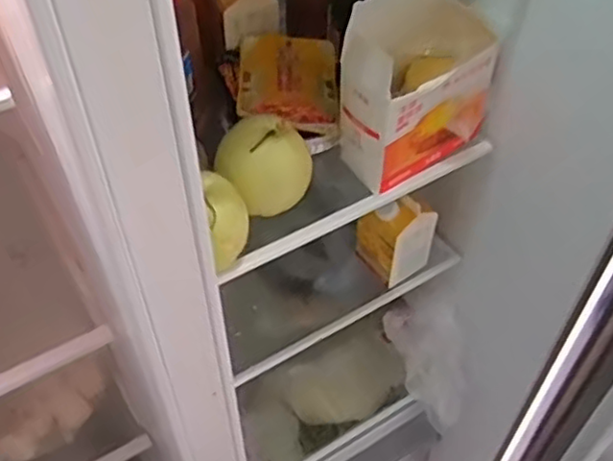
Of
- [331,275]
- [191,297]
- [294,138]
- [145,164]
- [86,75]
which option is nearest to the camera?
[86,75]

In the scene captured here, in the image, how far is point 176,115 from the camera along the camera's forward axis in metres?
0.281

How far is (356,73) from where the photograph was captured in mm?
649

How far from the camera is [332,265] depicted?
43.45 inches

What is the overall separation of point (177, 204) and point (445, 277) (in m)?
0.736

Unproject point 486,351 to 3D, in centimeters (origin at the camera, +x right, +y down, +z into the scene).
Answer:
(30.1, 20.2, 114.2)

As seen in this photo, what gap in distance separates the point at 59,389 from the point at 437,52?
0.553 metres

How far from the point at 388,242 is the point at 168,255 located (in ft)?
1.761

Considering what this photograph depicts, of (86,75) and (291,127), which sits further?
(291,127)

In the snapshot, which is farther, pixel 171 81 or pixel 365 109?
pixel 365 109

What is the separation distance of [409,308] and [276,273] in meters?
0.214

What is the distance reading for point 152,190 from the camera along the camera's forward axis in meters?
0.300

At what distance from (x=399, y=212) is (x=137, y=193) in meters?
0.550

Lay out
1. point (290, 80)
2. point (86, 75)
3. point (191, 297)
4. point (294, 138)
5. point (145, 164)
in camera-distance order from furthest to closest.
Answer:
point (290, 80) → point (294, 138) → point (191, 297) → point (145, 164) → point (86, 75)

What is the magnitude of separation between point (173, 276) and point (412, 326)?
0.685 meters

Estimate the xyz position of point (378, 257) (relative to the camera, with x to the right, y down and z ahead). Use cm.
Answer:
(9.2, 3.5, 87.3)

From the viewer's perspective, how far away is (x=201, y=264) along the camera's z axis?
35.5 cm

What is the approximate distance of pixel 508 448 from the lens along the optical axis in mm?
1256

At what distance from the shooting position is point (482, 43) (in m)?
0.669

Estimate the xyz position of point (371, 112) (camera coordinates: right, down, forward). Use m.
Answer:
(0.063, -0.114, 0.656)

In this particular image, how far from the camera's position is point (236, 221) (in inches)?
24.29

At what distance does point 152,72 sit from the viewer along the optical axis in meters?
0.261

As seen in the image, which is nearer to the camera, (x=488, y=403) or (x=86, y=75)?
(x=86, y=75)
